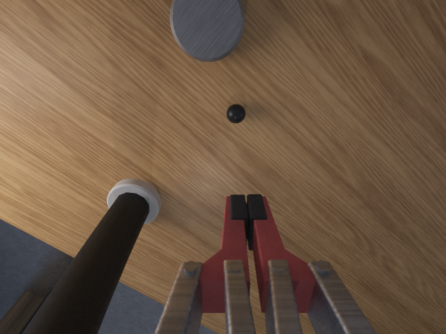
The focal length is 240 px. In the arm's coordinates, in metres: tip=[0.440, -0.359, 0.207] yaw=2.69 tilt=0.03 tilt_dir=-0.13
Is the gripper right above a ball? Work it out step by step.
Ball: at (235, 113)
Going straight down, the gripper lands at: (237, 106)
Offset right in the picture ≈ -0.002 m
Offset up in the picture ≈ -0.009 m
Picture right, in the arm's axes = (cos(yaw), sin(yaw)) = (cos(2.69), sin(2.69)) = (-0.900, 0.436)
Picture up, in the arm's axes = (-sin(yaw), cos(yaw)) = (-0.436, -0.900)
Move = offset right × picture right + offset up × picture up = -0.002 × (-0.900, 0.436) + (-0.009) × (-0.436, -0.900) = (0.006, 0.007) m
Target = tip + move = (0.440, -0.359) + (0.006, 0.007) = (0.446, -0.352) m
Distance to move = √(0.006² + 0.007²) = 0.009 m
Lined up (within 0.02 m)? 0.009 < 0.02, so yes
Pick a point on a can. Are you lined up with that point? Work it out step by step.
Can: at (207, 27)
Going straight down, the gripper lands at: (237, 106)
Offset right in the picture ≈ -0.035 m
Offset up in the picture ≈ 0.093 m
Picture right, in the arm's axes = (cos(yaw), sin(yaw)) = (cos(2.69), sin(2.69)) = (-0.900, 0.436)
Picture up, in the arm's axes = (-sin(yaw), cos(yaw)) = (-0.436, -0.900)
Move = offset right × picture right + offset up × picture up = -0.035 × (-0.900, 0.436) + 0.093 × (-0.436, -0.900) = (-0.009, -0.099) m
Target = tip + move = (0.440, -0.359) + (-0.009, -0.099) = (0.431, -0.458) m
Distance to move = √((-0.009)² + (-0.099)²) = 0.099 m
Lined up (within 0.02 m)? 0.099 ≥ 0.02, so no
